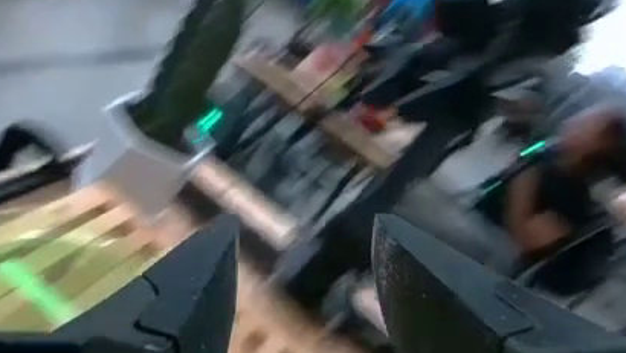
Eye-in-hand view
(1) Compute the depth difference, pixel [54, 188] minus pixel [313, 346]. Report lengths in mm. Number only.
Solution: -96
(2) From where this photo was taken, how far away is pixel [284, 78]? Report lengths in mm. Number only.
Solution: 1960
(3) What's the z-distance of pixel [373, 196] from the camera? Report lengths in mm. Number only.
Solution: 709
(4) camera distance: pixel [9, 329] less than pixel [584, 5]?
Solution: yes
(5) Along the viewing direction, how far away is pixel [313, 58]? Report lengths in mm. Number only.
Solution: 2300
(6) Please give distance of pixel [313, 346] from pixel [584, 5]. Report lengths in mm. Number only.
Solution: 538
